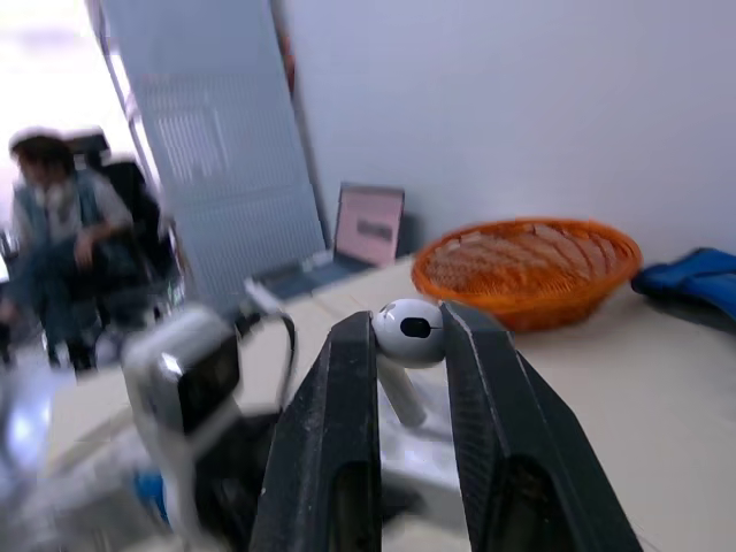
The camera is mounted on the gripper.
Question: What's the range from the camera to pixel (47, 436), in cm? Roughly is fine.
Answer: Roughly 51 centimeters.

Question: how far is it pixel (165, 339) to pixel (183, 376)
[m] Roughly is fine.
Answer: It's about 0.02 meters.

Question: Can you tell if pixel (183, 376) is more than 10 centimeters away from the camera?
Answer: yes

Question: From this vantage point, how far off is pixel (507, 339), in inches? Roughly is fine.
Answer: I'd say 3 inches.

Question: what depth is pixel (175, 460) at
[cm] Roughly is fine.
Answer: 18 centimeters, roughly.

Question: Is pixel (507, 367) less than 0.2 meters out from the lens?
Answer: yes

